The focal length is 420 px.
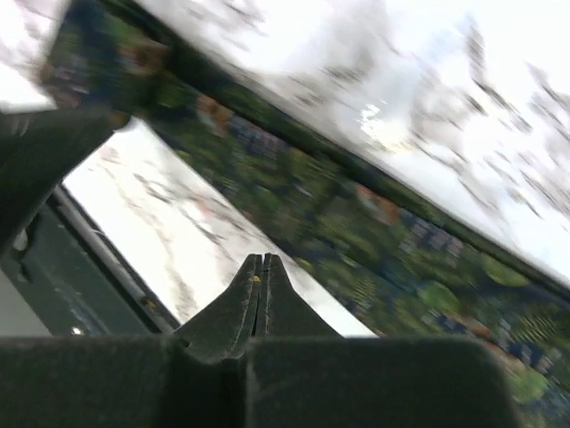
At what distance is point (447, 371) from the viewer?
0.106 ft

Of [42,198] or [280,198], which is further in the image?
[280,198]

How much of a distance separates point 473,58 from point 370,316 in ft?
0.393

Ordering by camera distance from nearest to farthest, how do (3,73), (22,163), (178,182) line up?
(22,163) → (178,182) → (3,73)

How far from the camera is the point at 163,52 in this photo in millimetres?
194

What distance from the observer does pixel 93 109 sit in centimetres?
13.0

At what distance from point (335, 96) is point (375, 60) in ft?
0.075

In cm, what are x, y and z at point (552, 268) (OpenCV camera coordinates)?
(10.3, 2.1, 16.0)

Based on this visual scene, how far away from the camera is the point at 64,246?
34.0 centimetres

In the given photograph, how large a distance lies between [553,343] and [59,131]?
189 mm

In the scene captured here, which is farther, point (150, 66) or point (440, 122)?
point (150, 66)

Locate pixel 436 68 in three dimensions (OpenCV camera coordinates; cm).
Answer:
(5.8, -5.6, 15.9)

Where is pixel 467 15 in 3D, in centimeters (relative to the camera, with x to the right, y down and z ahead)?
(6.5, -7.1, 14.8)

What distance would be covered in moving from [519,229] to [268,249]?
12.2 cm

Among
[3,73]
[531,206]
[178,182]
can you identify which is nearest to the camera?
[531,206]

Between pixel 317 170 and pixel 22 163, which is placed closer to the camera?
pixel 22 163

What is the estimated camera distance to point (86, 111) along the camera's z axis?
0.417 feet

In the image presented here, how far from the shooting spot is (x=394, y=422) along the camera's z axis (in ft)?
0.098

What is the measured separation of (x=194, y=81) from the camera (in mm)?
211

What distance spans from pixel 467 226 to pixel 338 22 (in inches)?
3.90

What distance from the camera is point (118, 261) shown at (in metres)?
0.312

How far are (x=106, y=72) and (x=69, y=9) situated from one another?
40mm

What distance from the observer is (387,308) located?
0.193 meters
